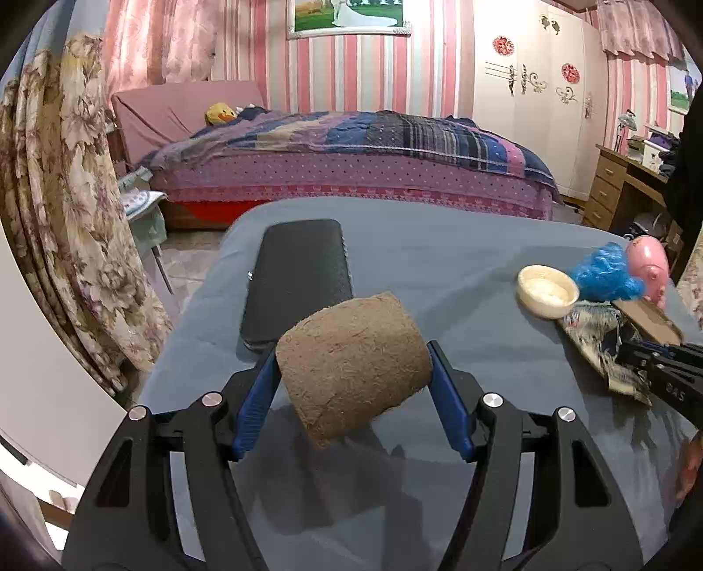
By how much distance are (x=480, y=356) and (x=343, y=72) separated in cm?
310.7

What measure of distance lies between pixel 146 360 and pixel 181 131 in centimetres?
169.6

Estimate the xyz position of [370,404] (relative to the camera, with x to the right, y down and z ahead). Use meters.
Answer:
(0.007, 0.043, 0.086)

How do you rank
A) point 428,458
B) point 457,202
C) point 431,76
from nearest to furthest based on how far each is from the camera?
point 428,458 < point 457,202 < point 431,76

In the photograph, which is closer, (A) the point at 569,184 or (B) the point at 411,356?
(B) the point at 411,356

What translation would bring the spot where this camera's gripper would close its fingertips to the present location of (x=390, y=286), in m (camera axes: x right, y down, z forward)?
(0.032, -0.029, 0.089)

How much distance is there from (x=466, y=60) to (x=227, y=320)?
3082mm

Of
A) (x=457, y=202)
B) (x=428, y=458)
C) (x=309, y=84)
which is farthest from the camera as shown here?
(x=309, y=84)

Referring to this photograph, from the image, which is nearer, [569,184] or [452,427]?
[452,427]

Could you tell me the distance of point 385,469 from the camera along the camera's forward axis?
0.365ft

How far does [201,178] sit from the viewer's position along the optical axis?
3.709ft

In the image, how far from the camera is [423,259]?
244 mm

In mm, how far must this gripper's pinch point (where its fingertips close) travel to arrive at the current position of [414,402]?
53

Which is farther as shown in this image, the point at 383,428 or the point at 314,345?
the point at 383,428

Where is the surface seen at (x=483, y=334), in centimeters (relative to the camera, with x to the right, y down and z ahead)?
(9.8, 4.1, 18.1)

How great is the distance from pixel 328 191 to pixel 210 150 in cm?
63.9

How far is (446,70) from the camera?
6.870 feet

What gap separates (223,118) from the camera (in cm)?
174.1

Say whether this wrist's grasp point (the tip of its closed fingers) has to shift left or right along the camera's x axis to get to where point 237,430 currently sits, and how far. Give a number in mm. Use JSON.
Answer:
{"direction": "left", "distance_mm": 31}

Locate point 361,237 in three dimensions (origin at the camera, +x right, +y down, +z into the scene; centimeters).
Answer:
(1.1, -4.3, 27.8)

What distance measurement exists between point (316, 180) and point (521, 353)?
1.064 metres

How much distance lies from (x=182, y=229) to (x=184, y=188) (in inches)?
13.17

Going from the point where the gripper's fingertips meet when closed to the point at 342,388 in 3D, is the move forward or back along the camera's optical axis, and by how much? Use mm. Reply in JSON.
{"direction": "back", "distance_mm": 45}

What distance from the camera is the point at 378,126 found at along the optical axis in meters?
1.056

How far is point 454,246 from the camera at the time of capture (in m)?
0.261

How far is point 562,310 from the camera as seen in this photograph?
17.7 centimetres

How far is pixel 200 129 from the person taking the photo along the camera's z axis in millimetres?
1633
